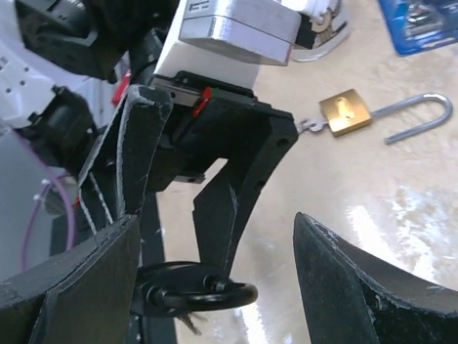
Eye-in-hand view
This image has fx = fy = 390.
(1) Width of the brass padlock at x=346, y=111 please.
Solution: 1.9 inches
